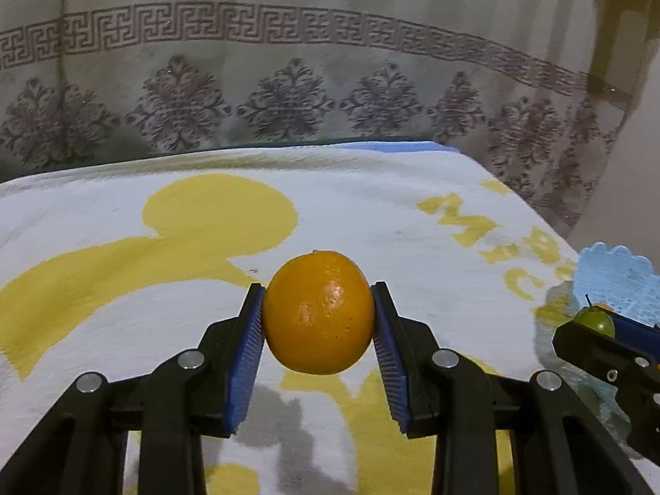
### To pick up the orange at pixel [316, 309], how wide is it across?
Approximately 35 millimeters

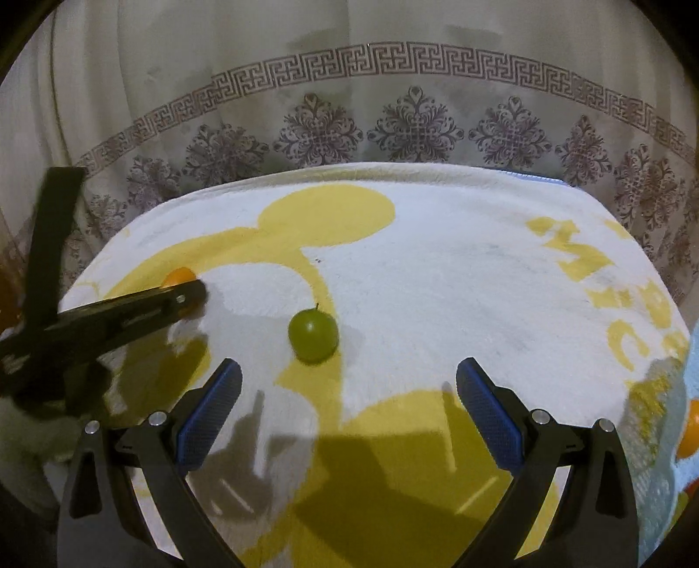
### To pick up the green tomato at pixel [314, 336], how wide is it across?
Approximately 28 millimeters

